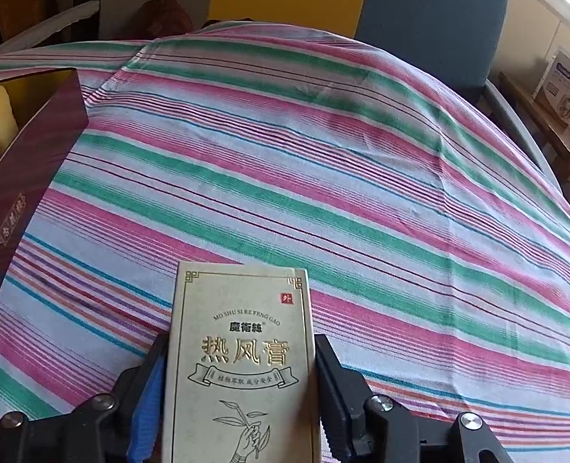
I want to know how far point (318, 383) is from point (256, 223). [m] 0.120
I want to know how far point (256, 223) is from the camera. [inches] 7.9
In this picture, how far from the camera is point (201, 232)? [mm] 188
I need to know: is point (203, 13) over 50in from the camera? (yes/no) no
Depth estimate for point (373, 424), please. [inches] 2.8
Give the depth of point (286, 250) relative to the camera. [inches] 7.7
